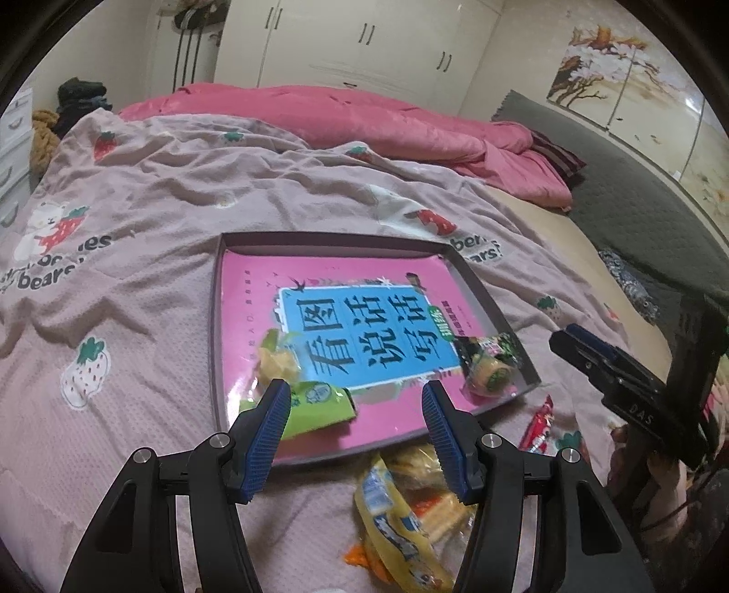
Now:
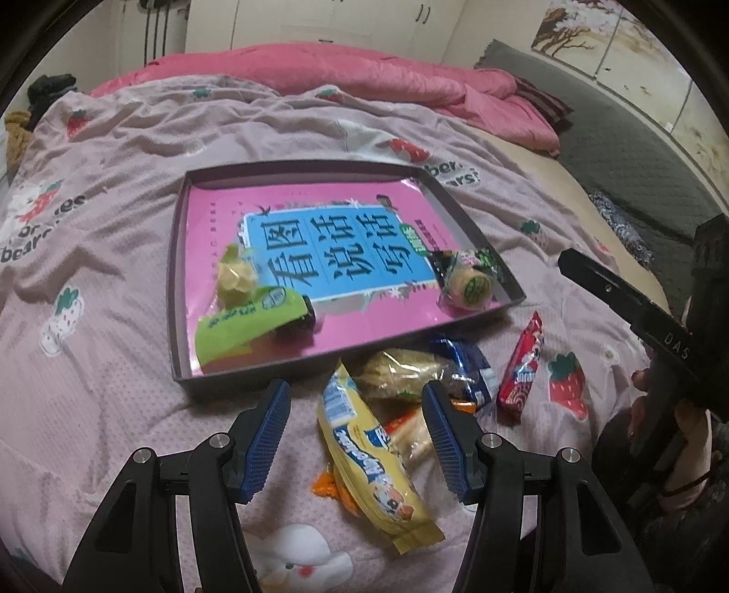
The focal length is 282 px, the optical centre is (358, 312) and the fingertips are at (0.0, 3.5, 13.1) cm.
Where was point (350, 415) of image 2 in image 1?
[388, 505]
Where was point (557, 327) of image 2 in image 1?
[566, 405]
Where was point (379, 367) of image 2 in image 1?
[413, 460]
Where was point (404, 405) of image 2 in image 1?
[432, 492]
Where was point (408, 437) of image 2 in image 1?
[434, 519]
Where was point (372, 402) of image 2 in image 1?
[407, 492]
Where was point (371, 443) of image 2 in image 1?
[406, 528]
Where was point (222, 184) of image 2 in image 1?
[256, 251]
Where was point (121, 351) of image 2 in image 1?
[157, 423]
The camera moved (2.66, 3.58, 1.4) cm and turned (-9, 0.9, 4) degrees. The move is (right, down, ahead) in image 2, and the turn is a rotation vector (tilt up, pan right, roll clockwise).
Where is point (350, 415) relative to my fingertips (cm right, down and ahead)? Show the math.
Same point in image 1: (388, 505)
Lens distortion: too large to triangulate
Depth ≈ 13.9 cm
Right of the camera ≈ -0.4 cm
Down from the camera ≈ 5.3 cm
From the fingertips = (right, down, depth) − fingertips = (-0.4, 5.3, 13.9) − (0.0, 3.5, 13.1) = (-0.4, 1.8, 0.8) cm
Is that point where the fingertips would close? no
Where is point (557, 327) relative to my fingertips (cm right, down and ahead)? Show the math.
Same point in image 1: (566, 405)
Lens distortion: too large to triangulate
Depth ≈ 25.0 cm
Right of the camera ≈ 21.6 cm
Down from the camera ≈ 1.6 cm
From the fingertips = (right, down, depth) − fingertips = (21.6, 1.6, 25.0) − (0.0, 3.5, 13.1) = (21.6, -1.9, 11.9) cm
Is that point where the fingertips would close? no
